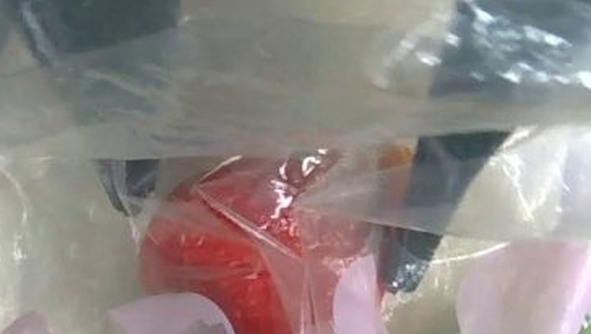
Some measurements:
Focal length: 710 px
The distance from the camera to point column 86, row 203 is 18 cm.
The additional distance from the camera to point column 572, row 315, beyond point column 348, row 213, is 2 cm.
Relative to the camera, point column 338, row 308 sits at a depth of 15 cm.
